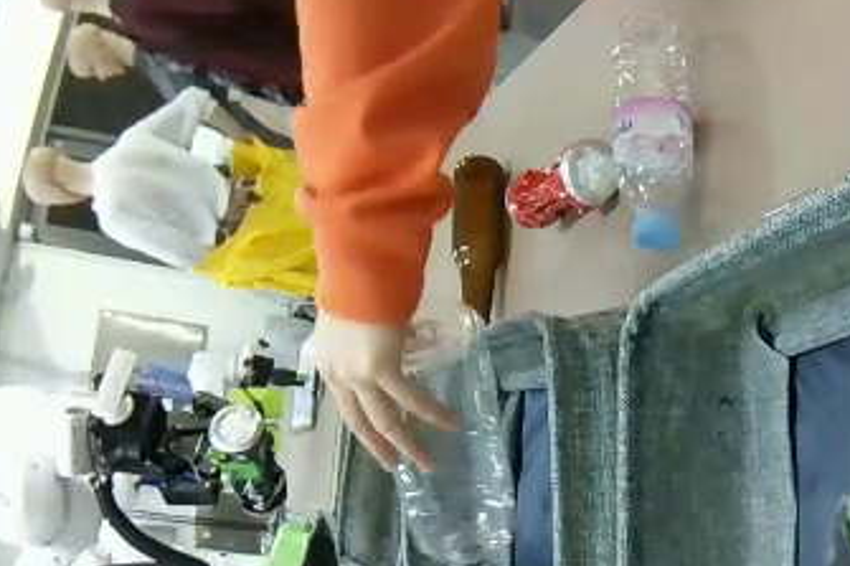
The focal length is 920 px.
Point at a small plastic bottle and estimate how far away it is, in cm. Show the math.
Location: (650, 64)
Edges: (614, 135), (690, 131)
Size in pixels = sqrt((690 - 614)**2 + (135 - 131)**2) = 76 px
Real size ~ 5.0 cm
Distance from the camera = focal length * real size / size in pixels = 920 * 5.0 / 76 = 60.5 cm
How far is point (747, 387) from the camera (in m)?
0.492
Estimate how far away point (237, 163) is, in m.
2.569
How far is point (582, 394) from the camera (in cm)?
54.7
